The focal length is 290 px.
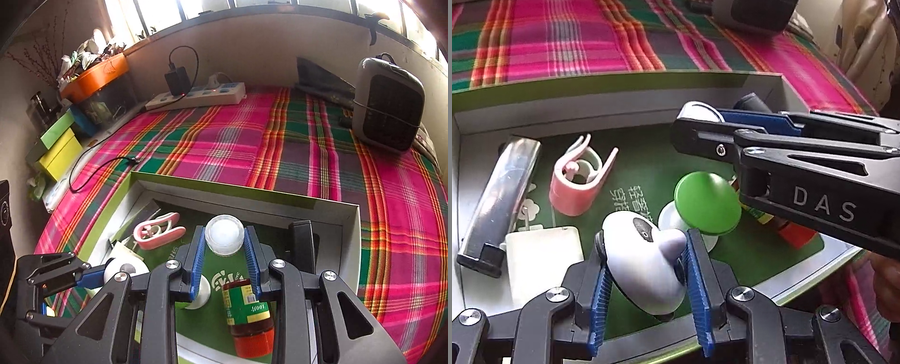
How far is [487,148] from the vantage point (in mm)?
144

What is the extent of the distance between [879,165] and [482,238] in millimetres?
154

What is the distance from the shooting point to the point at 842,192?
0.067 meters

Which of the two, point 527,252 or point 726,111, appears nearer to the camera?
point 527,252

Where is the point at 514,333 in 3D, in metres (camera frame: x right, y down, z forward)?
(-0.042, 0.042, 0.063)

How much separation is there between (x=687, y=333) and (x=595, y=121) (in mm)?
132

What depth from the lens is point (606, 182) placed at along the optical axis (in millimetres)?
158

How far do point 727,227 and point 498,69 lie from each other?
0.196m

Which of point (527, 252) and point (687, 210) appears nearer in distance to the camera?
point (527, 252)

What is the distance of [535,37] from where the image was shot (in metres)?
0.214

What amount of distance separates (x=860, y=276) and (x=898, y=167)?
0.150 m

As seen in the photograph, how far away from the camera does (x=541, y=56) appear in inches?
8.00

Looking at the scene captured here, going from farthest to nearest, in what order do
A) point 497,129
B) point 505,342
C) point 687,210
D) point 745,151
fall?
point 497,129
point 687,210
point 745,151
point 505,342

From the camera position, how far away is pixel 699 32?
30.4cm

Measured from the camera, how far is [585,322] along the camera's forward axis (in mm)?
72

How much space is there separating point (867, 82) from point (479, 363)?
682mm

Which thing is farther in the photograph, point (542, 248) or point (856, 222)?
point (542, 248)

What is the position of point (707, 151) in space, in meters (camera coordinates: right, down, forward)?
(0.015, -0.014, 0.136)

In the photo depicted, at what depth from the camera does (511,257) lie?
0.103 metres

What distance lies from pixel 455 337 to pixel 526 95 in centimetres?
13.1

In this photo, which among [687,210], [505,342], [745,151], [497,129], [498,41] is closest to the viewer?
[505,342]

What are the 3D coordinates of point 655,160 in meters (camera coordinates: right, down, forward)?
(-0.012, -0.013, 0.177)

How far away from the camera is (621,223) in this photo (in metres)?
0.106
